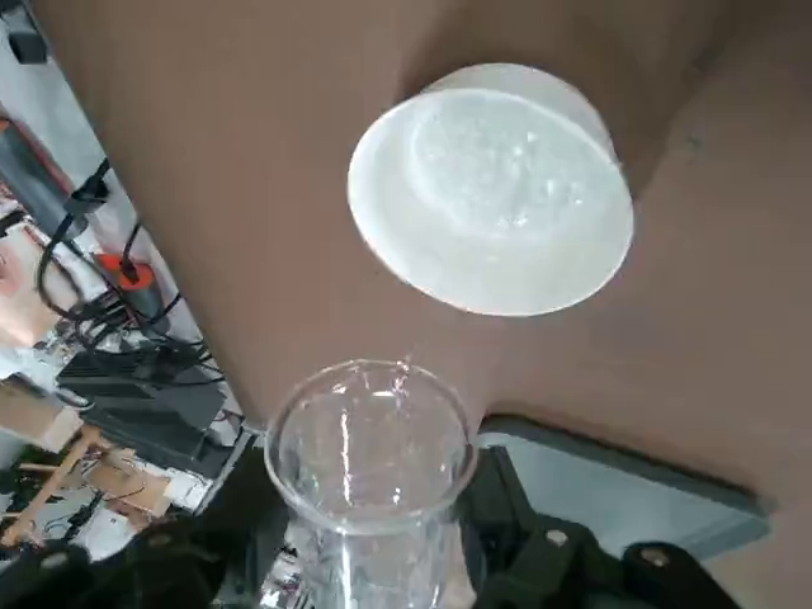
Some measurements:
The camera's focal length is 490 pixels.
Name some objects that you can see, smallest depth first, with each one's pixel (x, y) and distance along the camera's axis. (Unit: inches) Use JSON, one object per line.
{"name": "white plastic bowl", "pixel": [491, 189], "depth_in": 9.0}
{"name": "gray rectangular device", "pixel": [624, 496], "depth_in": 17.9}

